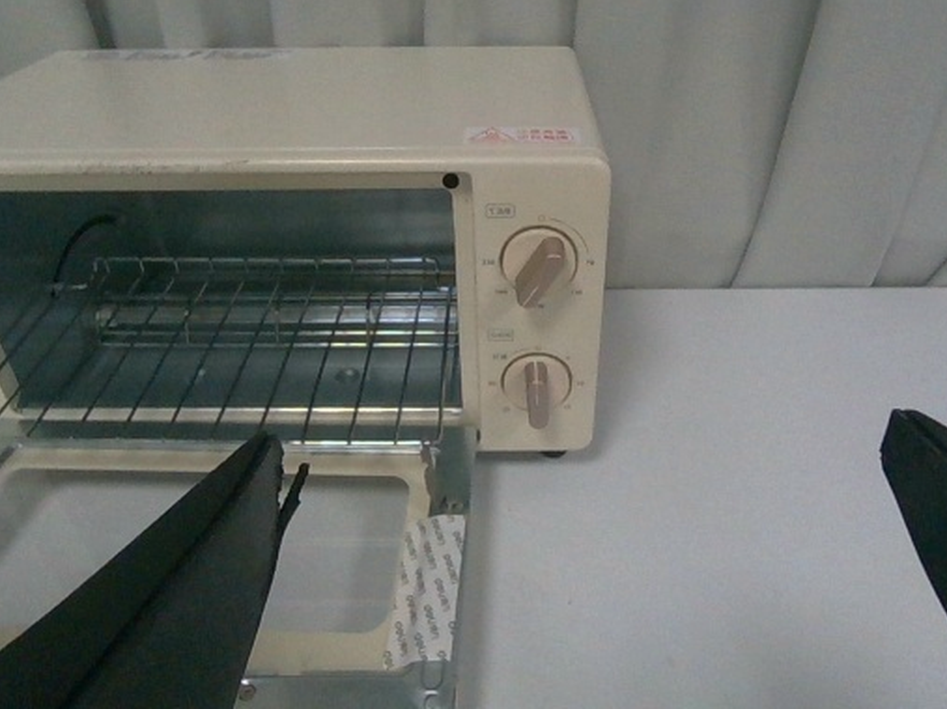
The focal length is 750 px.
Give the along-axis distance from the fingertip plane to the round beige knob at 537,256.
23.0 cm

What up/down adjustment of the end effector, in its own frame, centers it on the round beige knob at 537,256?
Down: 9.9 cm

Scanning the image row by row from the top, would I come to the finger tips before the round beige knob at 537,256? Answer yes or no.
No

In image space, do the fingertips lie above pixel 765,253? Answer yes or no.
No

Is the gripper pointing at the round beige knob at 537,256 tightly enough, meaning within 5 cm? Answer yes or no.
No

